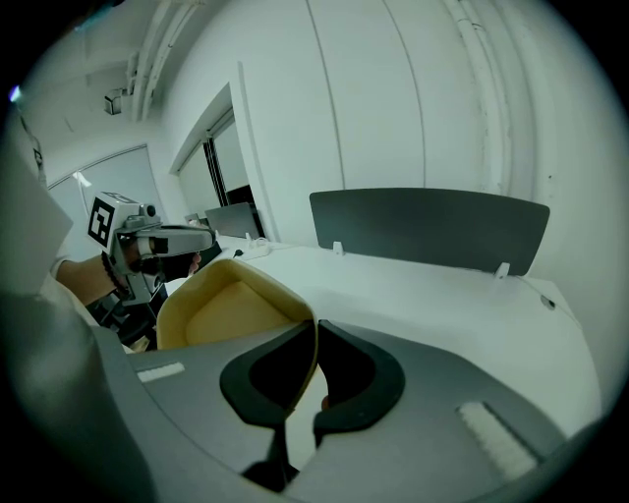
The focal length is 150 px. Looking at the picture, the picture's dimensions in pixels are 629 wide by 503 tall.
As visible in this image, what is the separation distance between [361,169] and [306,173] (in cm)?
24.0

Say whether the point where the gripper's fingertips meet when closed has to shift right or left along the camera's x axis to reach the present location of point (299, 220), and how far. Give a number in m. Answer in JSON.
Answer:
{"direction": "left", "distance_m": 0.080}

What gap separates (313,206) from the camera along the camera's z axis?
0.542 m

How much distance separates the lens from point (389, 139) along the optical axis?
39.7 cm

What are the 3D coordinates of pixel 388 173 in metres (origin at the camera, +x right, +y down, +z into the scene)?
(0.254, -0.265, 0.456)

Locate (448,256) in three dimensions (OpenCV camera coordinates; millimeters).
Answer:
(409, 24, 368)

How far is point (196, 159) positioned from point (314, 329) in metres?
2.037

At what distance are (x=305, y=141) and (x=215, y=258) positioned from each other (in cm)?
77.8

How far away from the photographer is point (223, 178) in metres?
1.176

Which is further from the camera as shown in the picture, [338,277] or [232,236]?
[232,236]

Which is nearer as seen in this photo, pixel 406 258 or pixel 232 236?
pixel 406 258

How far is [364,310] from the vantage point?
0.345m

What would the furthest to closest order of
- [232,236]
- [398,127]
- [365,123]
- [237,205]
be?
[232,236] → [237,205] → [365,123] → [398,127]

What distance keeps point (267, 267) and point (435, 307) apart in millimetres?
587

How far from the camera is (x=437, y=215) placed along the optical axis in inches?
13.21

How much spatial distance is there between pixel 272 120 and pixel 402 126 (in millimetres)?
555

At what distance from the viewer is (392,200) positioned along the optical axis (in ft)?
1.268

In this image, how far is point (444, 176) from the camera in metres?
0.362

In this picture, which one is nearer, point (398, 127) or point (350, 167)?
point (398, 127)

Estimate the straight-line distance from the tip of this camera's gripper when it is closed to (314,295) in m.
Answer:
0.327

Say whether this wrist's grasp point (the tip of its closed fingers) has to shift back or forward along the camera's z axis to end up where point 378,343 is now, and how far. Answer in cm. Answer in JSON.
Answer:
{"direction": "back", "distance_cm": 3.8}

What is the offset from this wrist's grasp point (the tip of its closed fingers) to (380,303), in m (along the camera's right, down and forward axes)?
(0.175, 0.087, 0.248)

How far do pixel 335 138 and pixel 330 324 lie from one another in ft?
1.989

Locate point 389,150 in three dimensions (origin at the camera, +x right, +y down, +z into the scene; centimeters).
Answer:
(24.8, -33.2, 41.6)

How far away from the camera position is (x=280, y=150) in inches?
23.98

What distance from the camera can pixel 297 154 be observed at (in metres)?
0.584

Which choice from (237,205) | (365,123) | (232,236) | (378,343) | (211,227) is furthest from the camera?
(211,227)
